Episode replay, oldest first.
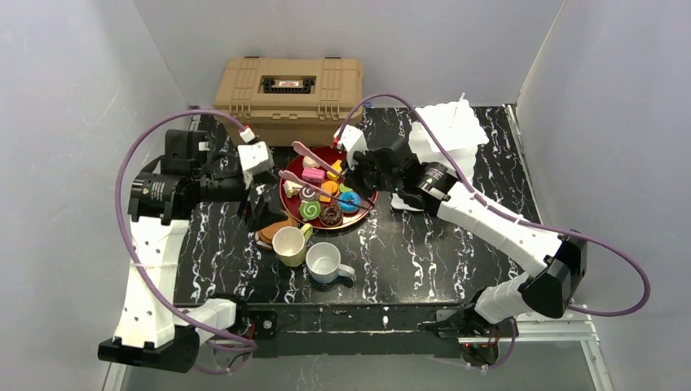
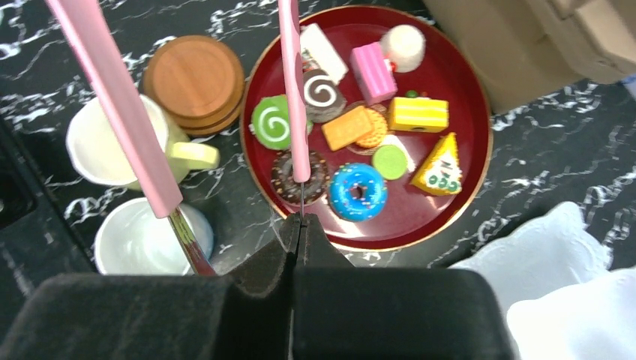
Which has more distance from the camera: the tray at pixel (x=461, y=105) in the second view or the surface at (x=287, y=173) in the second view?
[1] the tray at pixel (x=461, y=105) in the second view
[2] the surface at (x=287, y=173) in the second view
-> 1
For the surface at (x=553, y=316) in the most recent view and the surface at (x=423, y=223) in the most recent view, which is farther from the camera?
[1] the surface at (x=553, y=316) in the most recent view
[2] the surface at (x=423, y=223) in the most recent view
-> 2
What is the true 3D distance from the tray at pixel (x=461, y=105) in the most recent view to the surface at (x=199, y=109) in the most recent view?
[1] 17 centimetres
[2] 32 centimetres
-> 2
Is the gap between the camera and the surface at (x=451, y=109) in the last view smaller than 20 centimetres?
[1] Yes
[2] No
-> 2
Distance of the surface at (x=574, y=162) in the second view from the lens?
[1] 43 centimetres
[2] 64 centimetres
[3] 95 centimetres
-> 1
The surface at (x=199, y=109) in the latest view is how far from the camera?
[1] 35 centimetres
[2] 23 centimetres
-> 1
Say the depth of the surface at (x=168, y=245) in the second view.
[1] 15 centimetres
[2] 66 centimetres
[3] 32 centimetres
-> 3
